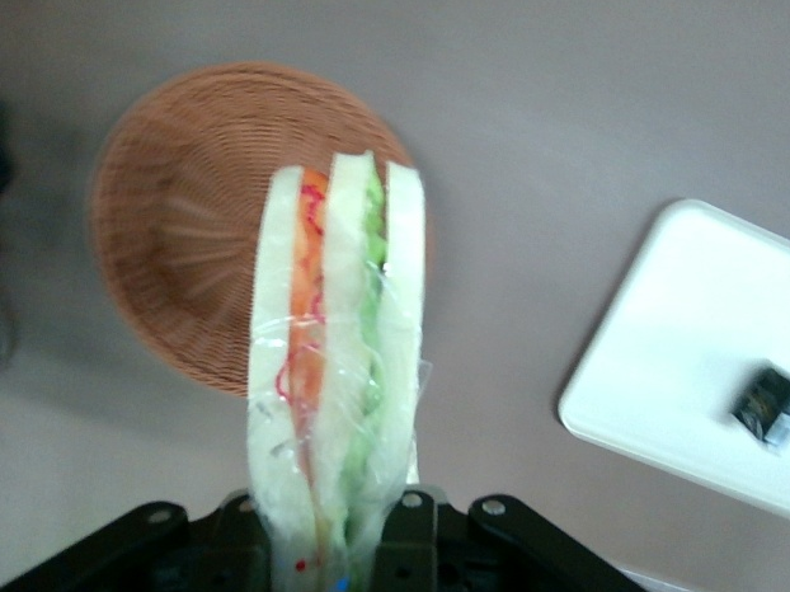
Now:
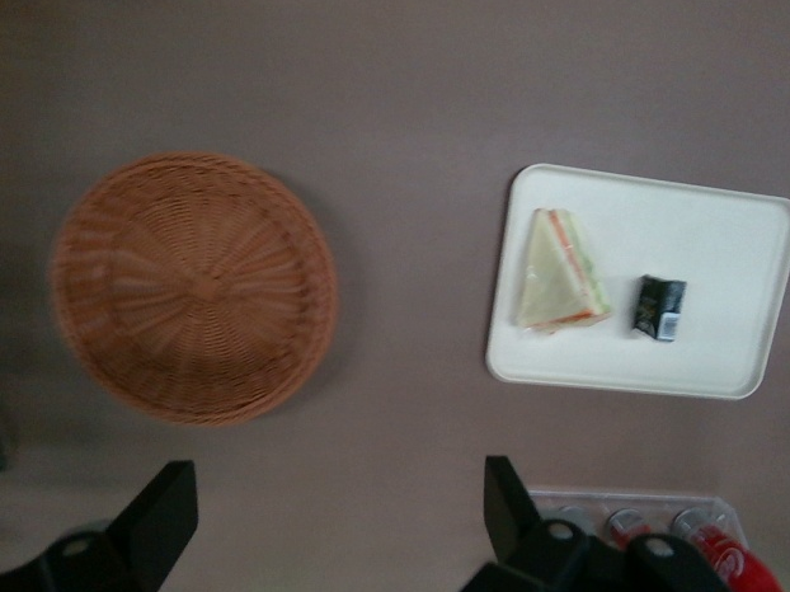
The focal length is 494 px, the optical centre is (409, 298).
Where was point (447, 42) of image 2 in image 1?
[643, 21]
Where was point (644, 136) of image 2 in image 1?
out of view
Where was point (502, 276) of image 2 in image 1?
[607, 316]
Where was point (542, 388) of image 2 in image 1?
[607, 448]
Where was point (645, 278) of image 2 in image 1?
[767, 365]
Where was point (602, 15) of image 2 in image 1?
out of view
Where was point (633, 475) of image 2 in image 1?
[669, 564]
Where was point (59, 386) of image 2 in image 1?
[76, 298]
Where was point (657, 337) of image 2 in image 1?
[762, 437]
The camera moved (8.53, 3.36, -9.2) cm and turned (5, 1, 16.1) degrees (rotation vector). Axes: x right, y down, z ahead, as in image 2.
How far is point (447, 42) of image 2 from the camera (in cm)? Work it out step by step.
In image 1: (643, 21)
Lens distortion: small
Corrected for the turn = (643, 21) rotated by (-5, -1, -16.1) degrees = (547, 27)
Parallax in x = 547 - 447 = 100 px
Pixels from centre = 547 - 409 = 138 px
Depth = (focal length * move right - pixels from centre * move ahead) / parallax = (494 * 8.53 - 138 * (-9.2)) / 100 = (4213.82 - (-1269.6)) / 100 = 5483.42 / 100 = 54.8 cm
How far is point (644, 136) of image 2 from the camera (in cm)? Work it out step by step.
In image 1: out of view, so can't triangulate
Depth: about 58.9 cm
